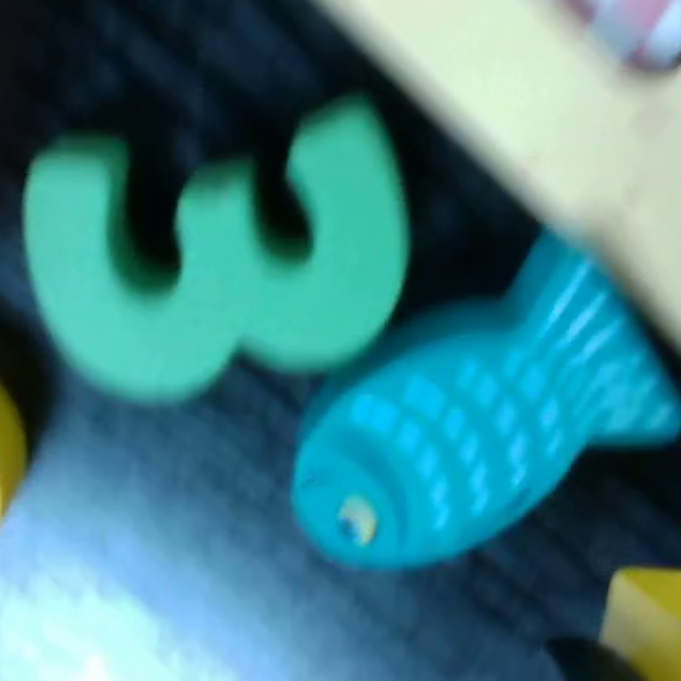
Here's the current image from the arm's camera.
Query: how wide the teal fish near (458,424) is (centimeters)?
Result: 2.2 centimeters
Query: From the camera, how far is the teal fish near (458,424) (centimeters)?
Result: 10.9 centimeters
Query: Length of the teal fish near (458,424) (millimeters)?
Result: 37 millimeters
